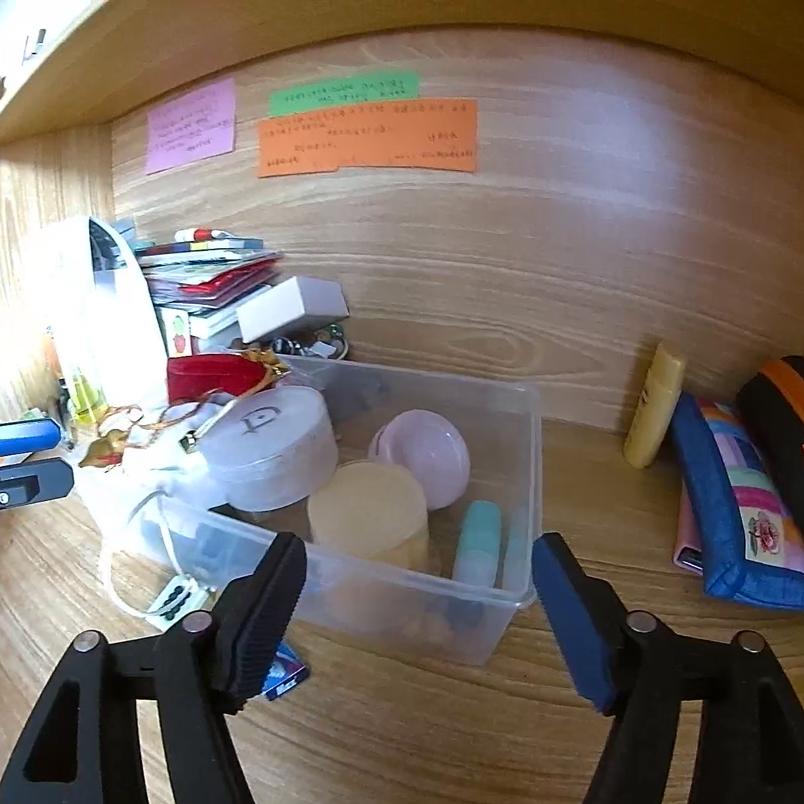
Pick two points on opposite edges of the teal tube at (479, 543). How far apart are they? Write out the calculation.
Physical size ~ 2.5 cm
Endpoints: (458, 540), (500, 546)
Size in the image = sqrt((500 - 458)**2 + (546 - 540)**2) = 42 px
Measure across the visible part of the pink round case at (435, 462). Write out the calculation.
Physical size ~ 6.3 cm
Endpoints: (390, 421), (465, 490)
Size in the image = sqrt((465 - 390)**2 + (490 - 421)**2) = 102 px
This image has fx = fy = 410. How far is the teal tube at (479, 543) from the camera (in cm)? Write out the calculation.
Depth = focal length * physical size / size in the image = 410 * 2.5 / 42 = 24.4 cm
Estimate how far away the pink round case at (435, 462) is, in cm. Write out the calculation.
Depth = focal length * physical size / size in the image = 410 * 6.3 / 102 = 25.3 cm
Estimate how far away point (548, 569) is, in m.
0.10
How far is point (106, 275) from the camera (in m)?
0.27
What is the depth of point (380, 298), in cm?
35.5
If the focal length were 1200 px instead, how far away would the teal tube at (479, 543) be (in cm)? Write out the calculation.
Depth = focal length * physical size / size in the image = 1200 * 2.5 / 42 = 71.4 cm
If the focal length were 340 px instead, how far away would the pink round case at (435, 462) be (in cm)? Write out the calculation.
Depth = focal length * physical size / size in the image = 340 * 6.3 / 102 = 21.0 cm
